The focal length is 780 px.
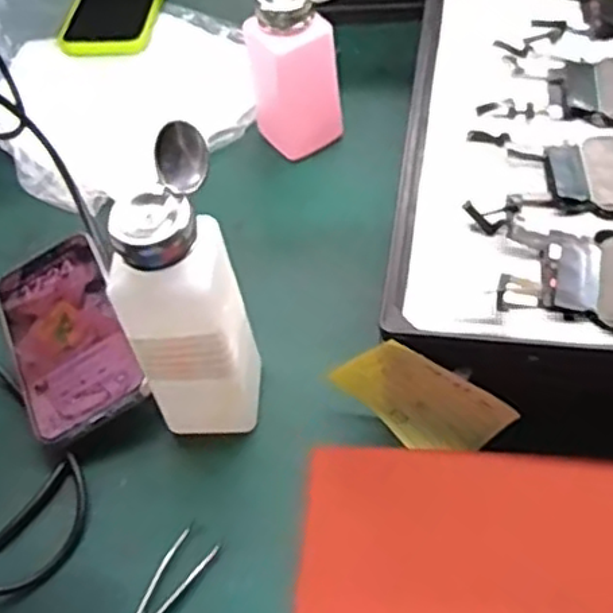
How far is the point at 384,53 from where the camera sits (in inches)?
26.98

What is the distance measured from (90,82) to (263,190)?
8.46 inches

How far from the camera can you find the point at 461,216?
0.480m

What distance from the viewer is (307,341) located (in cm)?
52.0

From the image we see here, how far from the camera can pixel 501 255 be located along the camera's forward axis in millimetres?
462

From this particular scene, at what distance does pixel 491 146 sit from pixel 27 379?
33.3cm

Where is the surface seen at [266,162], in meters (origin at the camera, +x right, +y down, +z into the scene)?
(-0.032, -0.114, 0.624)

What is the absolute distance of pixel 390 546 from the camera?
420mm

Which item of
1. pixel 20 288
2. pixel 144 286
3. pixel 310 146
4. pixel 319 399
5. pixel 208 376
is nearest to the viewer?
pixel 144 286

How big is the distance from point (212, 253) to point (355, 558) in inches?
7.17

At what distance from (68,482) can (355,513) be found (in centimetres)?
17.5

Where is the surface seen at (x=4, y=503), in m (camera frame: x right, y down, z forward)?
(-0.180, 0.118, 0.466)

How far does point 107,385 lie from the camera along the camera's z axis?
47.7cm

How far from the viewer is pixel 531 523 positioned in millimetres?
419

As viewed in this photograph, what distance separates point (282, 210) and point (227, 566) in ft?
0.913

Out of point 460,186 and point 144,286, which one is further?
point 460,186

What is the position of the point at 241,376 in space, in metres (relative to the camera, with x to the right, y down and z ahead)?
(-0.037, 0.040, 0.444)

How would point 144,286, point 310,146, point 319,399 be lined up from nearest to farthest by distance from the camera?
point 144,286 < point 319,399 < point 310,146

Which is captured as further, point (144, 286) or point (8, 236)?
point (8, 236)

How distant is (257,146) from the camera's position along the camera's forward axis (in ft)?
2.071

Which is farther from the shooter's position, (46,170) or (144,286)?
(46,170)

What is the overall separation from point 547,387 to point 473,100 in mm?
217

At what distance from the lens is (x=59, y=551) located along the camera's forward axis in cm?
44.5
